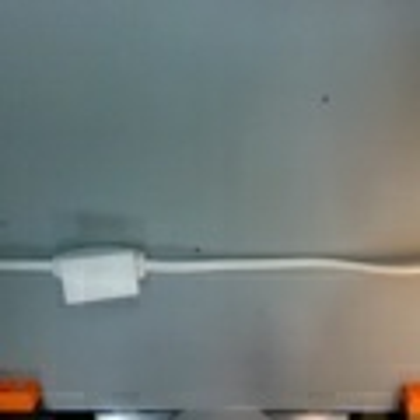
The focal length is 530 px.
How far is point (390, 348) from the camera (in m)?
0.375
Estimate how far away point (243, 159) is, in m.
0.327
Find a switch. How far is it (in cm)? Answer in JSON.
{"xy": [96, 274], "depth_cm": 32.8}
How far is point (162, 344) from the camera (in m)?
0.373
